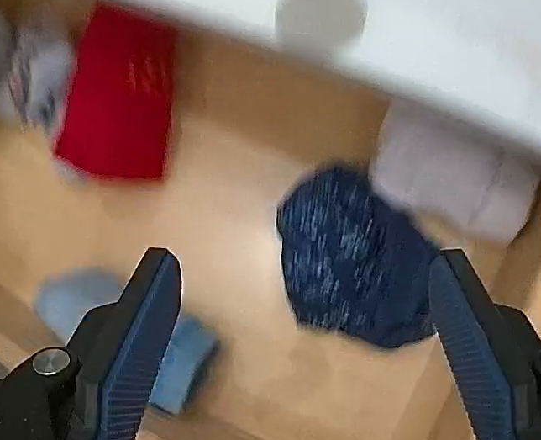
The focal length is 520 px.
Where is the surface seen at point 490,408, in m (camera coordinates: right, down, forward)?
(0.035, 0.033, 0.077)

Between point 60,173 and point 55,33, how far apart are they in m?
0.085

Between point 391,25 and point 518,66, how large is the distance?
0.047 metres

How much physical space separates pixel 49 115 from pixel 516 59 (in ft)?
0.771

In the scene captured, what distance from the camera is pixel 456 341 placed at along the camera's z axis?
3.83 inches

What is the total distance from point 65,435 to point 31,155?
27.0cm

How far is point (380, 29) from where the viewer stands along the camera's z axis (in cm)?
16.1

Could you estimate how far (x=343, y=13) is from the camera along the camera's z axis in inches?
6.45

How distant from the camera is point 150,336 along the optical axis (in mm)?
96

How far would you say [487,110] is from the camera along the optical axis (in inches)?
6.03

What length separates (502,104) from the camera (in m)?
0.153

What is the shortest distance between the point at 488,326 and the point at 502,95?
0.098m

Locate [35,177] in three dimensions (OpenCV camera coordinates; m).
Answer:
(-0.147, -0.021, 0.299)

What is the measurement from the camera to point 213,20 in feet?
0.556

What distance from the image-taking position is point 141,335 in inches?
3.61

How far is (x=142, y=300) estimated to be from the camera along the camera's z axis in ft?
0.317

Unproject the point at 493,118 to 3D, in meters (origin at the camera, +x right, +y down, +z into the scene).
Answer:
(0.072, -0.031, 0.153)
